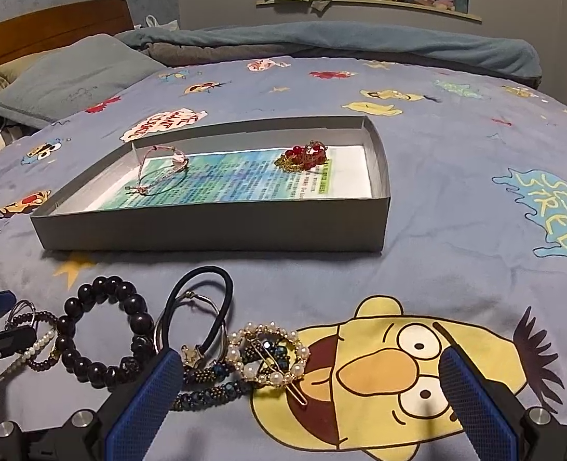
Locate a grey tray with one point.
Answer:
(217, 228)

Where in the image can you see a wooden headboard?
(1, 36)

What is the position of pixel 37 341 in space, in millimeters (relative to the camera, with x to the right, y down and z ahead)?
(-189, 76, 178)

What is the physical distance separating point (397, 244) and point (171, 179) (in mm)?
237

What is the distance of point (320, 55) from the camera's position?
1.12 meters

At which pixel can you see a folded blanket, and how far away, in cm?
(337, 44), 107.6 cm

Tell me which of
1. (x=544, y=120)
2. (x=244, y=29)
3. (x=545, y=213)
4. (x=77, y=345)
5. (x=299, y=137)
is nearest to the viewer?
(x=77, y=345)

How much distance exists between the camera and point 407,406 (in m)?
0.12

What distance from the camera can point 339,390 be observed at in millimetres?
129

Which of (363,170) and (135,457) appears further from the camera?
(363,170)

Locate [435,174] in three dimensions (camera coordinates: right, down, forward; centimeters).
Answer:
(14.0, -5.4, 27.1)

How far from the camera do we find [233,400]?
13.5cm

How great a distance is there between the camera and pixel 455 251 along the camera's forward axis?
173mm

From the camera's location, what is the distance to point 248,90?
0.68m

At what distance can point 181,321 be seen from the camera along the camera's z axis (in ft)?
0.56

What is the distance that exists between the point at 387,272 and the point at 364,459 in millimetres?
100

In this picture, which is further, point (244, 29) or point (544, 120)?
point (244, 29)

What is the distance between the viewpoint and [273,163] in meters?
0.32

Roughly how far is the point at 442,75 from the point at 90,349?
3.421 ft

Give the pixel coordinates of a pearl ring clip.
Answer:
(267, 354)

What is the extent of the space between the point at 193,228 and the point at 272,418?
12.0cm

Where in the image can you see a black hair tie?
[202,295]
